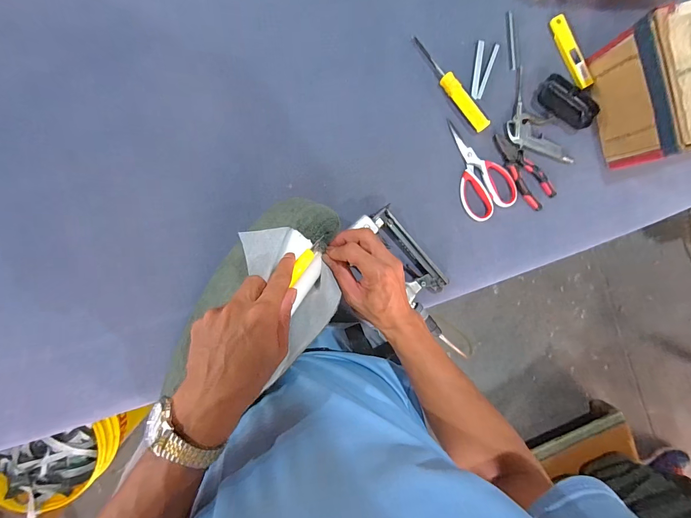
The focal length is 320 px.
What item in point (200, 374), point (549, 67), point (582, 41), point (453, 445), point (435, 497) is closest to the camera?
point (435, 497)

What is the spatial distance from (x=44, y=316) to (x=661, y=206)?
1.179 meters

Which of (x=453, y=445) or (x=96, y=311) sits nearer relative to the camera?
(x=453, y=445)

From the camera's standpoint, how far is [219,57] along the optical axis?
0.545 metres

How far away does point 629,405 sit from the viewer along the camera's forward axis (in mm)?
1459

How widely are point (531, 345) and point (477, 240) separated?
1.095 meters

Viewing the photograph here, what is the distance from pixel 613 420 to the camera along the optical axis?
4.339 ft

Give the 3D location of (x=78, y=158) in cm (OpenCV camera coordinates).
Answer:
(-42.7, -16.1, 51.8)

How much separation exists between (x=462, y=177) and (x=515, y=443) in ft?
1.385

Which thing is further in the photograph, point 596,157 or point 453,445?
point 596,157

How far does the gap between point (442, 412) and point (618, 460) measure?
4.931ft

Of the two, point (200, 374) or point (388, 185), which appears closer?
point (200, 374)

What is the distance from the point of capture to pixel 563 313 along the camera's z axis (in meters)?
1.451

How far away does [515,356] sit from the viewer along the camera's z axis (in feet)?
4.648

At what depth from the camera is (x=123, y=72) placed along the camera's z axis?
530 mm

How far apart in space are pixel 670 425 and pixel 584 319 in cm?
61.7

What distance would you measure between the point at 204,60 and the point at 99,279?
0.407 m

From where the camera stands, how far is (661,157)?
21.05 inches

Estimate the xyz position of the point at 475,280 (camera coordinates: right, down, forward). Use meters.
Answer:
(0.246, 0.040, 0.608)

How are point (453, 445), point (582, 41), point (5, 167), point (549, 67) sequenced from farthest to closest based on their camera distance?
point (582, 41) → point (549, 67) → point (5, 167) → point (453, 445)

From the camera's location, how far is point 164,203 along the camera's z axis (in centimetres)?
53.5

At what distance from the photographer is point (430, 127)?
0.578 metres

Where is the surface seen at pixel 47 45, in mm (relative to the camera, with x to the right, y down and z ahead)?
(-465, -334, 506)
